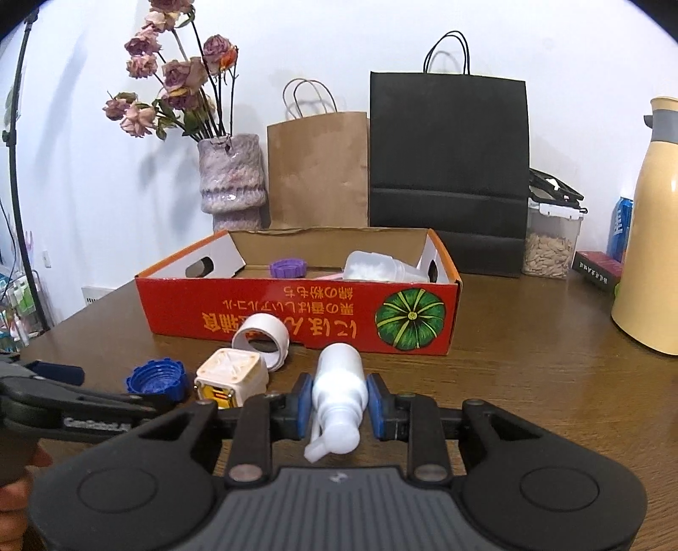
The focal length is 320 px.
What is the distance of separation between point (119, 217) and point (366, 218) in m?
0.80

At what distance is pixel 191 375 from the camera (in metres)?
0.26

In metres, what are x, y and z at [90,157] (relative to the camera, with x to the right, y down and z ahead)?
(-0.849, -0.506, 0.727)

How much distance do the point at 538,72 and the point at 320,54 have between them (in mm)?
434

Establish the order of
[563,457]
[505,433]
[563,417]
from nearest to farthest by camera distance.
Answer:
[563,457], [505,433], [563,417]

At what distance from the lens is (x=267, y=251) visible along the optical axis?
0.50 metres

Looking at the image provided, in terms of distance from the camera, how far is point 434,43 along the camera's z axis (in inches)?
16.53

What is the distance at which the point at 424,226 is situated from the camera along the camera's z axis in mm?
474

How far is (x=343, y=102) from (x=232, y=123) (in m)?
0.26

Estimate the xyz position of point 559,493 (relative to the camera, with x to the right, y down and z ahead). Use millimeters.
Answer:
(42, 36, 41)

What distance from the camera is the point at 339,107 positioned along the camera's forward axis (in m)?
0.53

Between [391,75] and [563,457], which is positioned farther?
[391,75]

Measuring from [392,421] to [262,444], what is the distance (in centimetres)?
4.3

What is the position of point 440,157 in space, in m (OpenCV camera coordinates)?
(0.152, -0.228, 0.427)

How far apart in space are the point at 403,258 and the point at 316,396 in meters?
0.38

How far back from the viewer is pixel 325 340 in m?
0.28

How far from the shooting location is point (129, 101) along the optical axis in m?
0.47

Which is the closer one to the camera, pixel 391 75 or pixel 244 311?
pixel 244 311

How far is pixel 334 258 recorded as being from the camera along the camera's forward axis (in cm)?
48.8

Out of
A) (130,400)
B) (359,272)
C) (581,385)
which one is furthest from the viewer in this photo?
(359,272)

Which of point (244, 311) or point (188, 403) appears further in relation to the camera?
point (244, 311)

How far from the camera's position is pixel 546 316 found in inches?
13.15

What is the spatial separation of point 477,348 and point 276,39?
694mm
